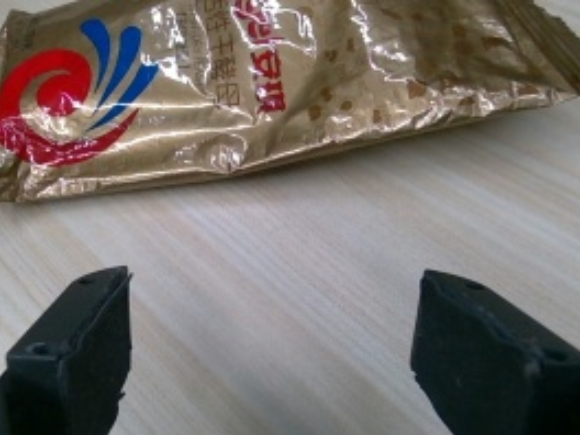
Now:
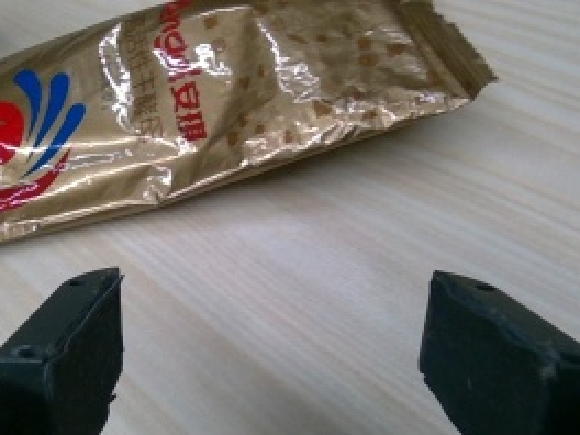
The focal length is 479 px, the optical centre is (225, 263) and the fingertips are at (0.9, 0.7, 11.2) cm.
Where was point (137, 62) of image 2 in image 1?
[215, 23]
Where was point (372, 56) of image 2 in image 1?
[467, 45]
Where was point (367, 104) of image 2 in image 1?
[465, 89]
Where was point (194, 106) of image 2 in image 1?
[275, 75]
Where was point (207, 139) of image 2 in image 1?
[286, 111]
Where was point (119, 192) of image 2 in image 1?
[188, 158]
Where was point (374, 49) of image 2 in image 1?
[469, 39]
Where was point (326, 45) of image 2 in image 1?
[421, 25]
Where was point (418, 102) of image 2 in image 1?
[520, 92]
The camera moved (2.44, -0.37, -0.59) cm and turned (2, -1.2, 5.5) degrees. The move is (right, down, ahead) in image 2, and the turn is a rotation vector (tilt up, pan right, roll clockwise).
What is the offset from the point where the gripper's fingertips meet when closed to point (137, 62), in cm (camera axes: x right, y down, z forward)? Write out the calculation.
In image 1: (215, 23)
Lens distortion: small
Without the rotation = (215, 23) rotated by (-2, 1.2, -5.5) degrees = (203, 45)
Disparity in x = 203 − 137 = 66 px
Pixels from centre = 203 − 225 = -22 px
Depth = (focal length × move right − pixels from centre × move ahead) ÷ disparity = (479 × 2.44 − (-22) × (-0.59)) ÷ 66 = (1168.76 − 12.98) ÷ 66 = 1155.78 ÷ 66 = 17.5 cm
Right of the camera = (x − centre x) × depth ÷ focal length = (137 − 225) × 17.5 ÷ 479 = -3.2 cm
Down from the camera = (y − centre y) × depth ÷ focal length = (62 − 263) × 17.5 ÷ 479 = -7.3 cm
Offset = (right, down, depth) − fingertips = (-3.2, -7.3, 17.5) − (0.9, 0.7, 11.2) = (-4.1, -8.0, 6.3) cm
Between the fingers? no
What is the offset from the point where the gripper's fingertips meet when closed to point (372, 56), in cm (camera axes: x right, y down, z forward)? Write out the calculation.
In image 1: (467, 45)
Lens distortion: small
Without the rotation = (467, 45) rotated by (-2, 1.2, -5.5) degrees = (455, 40)
Disparity in x = 455 − 372 = 83 px
Pixels from centre = 455 − 225 = 230 px
Depth = (focal length × move right − pixels from centre × move ahead) ÷ disparity = (479 × 2.44 − 230 × (-0.59)) ÷ 83 = (1168.76 − (-135.7)) ÷ 83 = 1304.46 ÷ 83 = 15.7 cm
Right of the camera = (x − centre x) × depth ÷ focal length = (372 − 225) × 15.7 ÷ 479 = 4.8 cm
Down from the camera = (y − centre y) × depth ÷ focal length = (56 − 263) × 15.7 ÷ 479 = -6.8 cm
Offset = (right, down, depth) − fingertips = (4.8, -6.8, 15.7) − (0.9, 0.7, 11.2) = (3.9, -7.5, 4.5) cm
Between the fingers? no
